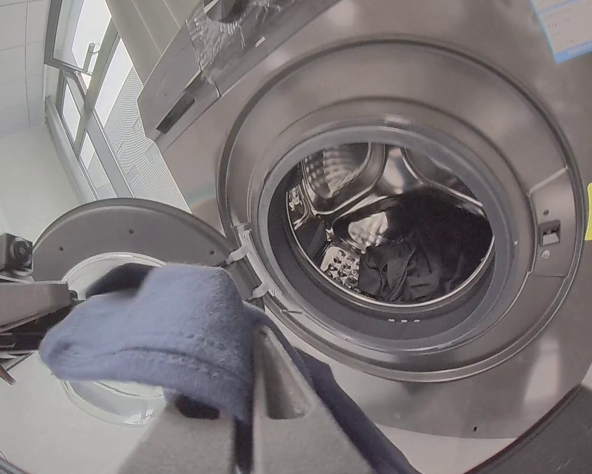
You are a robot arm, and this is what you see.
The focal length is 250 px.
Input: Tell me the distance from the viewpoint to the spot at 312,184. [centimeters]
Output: 64.9 centimeters
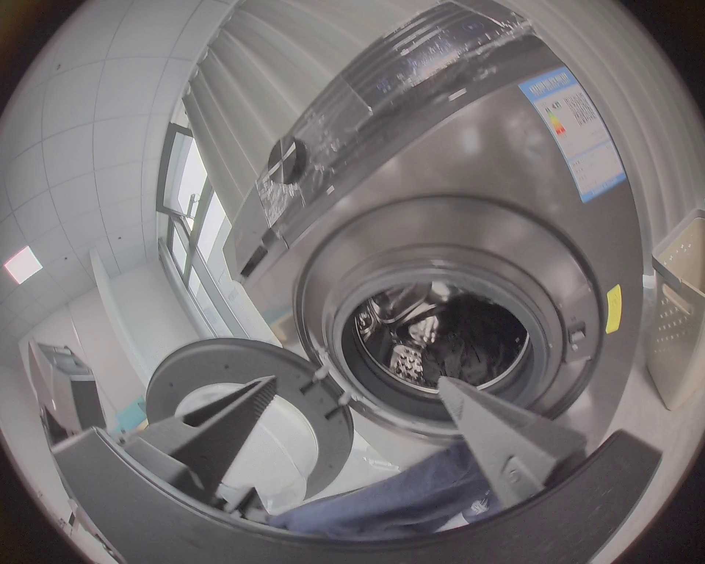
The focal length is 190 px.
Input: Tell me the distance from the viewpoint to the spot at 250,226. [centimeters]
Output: 28.5 centimeters
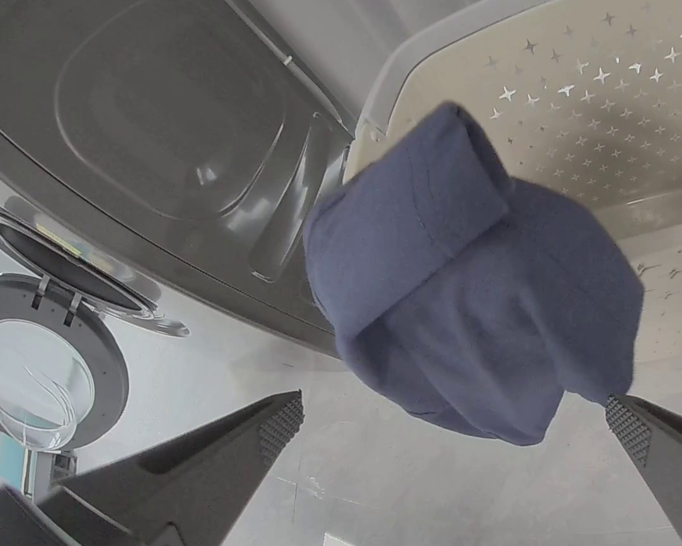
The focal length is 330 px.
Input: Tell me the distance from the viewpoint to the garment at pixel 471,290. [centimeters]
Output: 9.9 centimeters
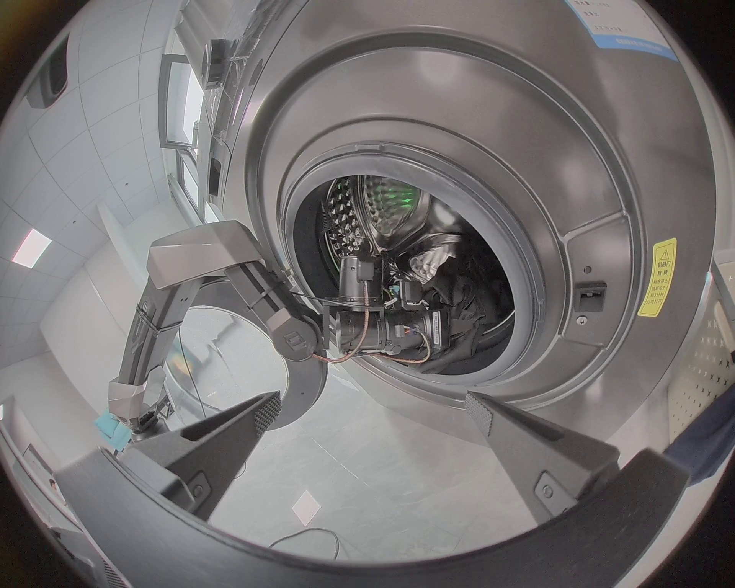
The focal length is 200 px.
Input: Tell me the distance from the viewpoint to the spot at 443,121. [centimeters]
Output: 8.3 centimeters
